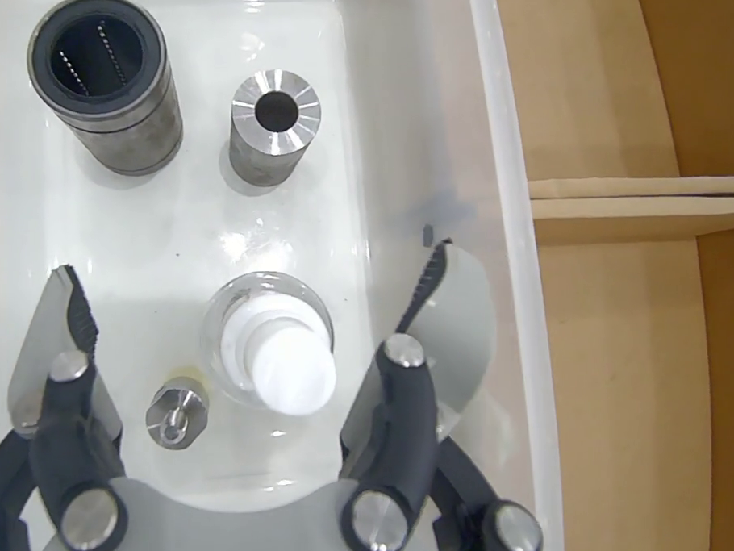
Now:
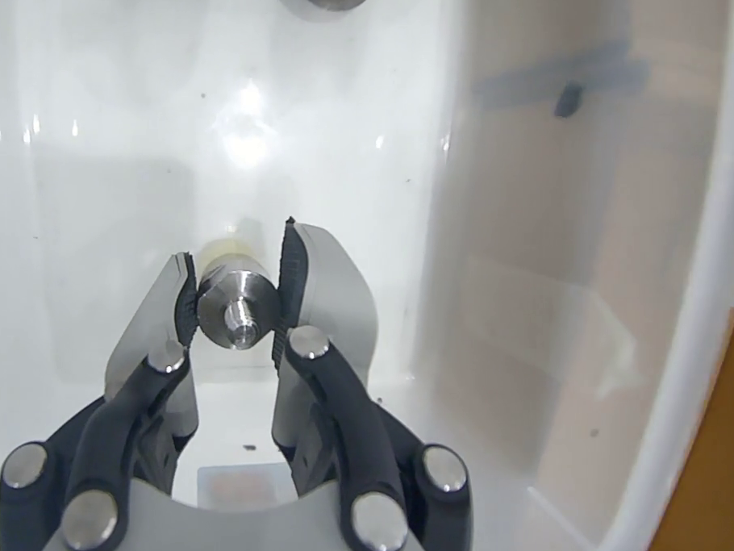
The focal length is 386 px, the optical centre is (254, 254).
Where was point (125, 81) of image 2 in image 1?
[121, 251]
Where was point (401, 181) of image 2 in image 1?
[339, 300]
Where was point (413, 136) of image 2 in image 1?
[342, 265]
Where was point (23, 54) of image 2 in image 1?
[50, 240]
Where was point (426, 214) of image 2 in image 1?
[365, 325]
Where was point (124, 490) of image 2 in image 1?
on the gripper
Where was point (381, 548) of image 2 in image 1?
on the gripper
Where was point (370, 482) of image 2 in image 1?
on the gripper
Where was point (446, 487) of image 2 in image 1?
on the gripper
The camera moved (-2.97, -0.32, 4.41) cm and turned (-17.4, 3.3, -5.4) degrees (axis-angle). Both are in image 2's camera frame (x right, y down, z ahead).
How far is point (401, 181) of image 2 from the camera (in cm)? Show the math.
In image 1: (339, 300)
Lens distortion: small
Without the rotation = (339, 300) rotated by (17.4, -3.3, 5.4) degrees = (317, 189)
Parallax in x = 317 - 401 = -84 px
Pixels from centre = 317 - 254 = 63 px
Depth = (focal length * move right - pixels from centre * move ahead) / parallax = (386 * (-2.97) - 63 * 4.41) / (-84) = (-1146.42 - 277.83) / (-84) = -1424.25 / (-84) = 17.0 cm
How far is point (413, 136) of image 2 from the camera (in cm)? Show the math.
In image 1: (342, 265)
Lens distortion: small
Without the rotation = (342, 265) rotated by (17.4, -3.3, 5.4) degrees = (326, 153)
Parallax in x = 326 - 413 = -87 px
Pixels from centre = 326 - 254 = 72 px
Depth = (focal length * move right - pixels from centre * move ahead) / parallax = (386 * (-2.97) - 72 * 4.41) / (-87) = (-1146.42 - 317.52) / (-87) = -1463.94 / (-87) = 16.8 cm
